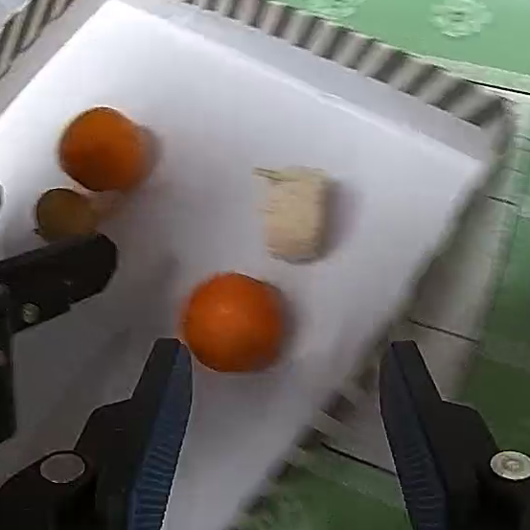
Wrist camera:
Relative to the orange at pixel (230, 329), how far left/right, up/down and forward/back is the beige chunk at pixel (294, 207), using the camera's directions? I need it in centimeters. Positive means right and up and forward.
1.9, 3.6, 1.0
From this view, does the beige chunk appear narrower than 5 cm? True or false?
true
